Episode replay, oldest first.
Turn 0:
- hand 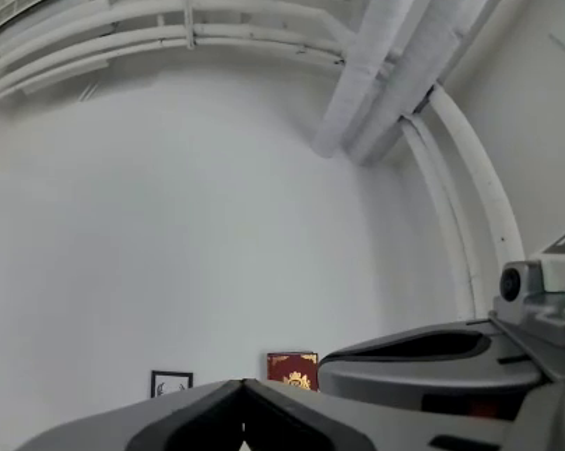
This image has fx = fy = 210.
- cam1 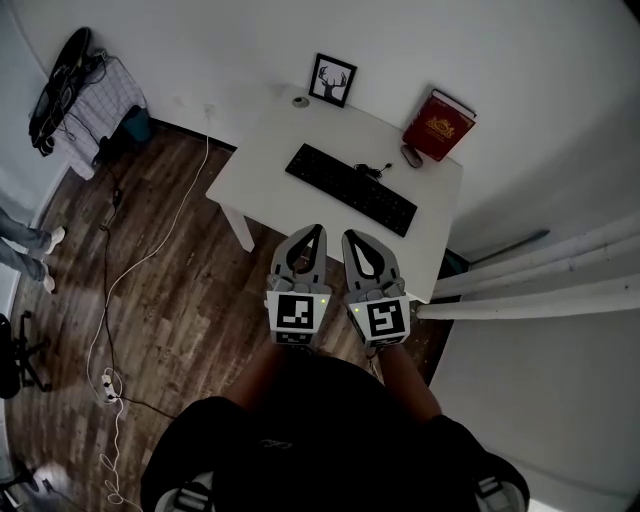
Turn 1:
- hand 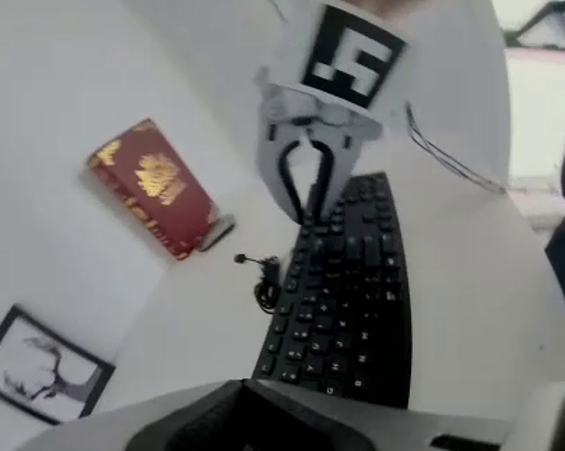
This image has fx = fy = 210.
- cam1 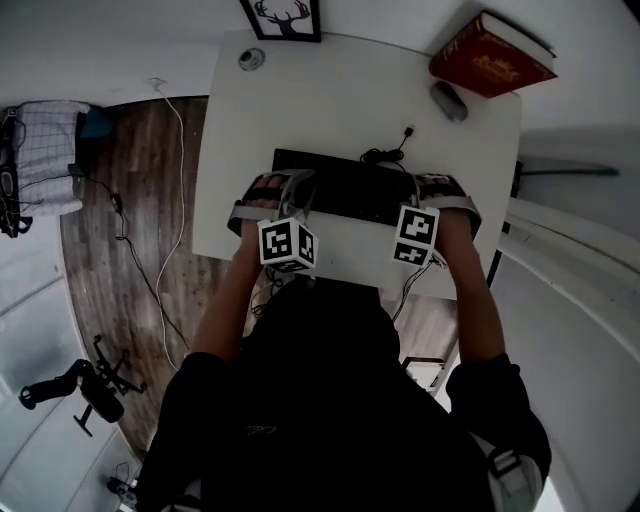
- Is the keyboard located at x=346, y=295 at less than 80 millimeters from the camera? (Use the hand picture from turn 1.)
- no
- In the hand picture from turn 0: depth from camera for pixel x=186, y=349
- Roughly 604 millimeters.
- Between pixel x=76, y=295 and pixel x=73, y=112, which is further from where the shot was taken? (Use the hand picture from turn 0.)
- Pixel x=73, y=112 is further away.
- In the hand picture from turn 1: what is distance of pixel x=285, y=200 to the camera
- Pixel x=285, y=200 sits about 224 millimeters away.
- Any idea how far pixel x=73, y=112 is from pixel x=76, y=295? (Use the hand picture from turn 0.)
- It comes to 1503 millimeters.
